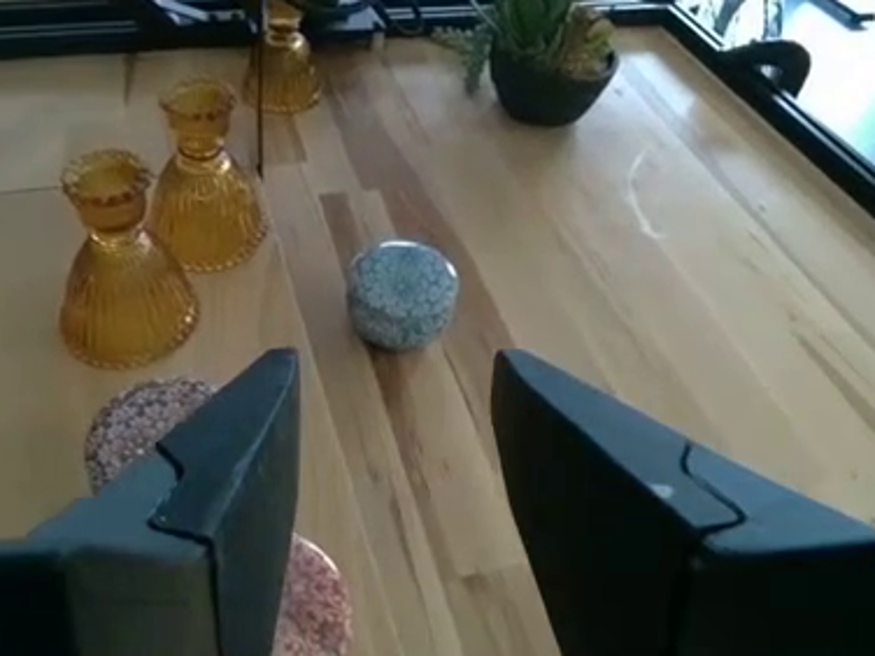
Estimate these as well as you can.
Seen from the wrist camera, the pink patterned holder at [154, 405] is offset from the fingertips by 84 millimeters to the left.
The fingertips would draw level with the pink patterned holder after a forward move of 163 millimeters.
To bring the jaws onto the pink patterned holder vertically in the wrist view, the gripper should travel 109 millimeters down.
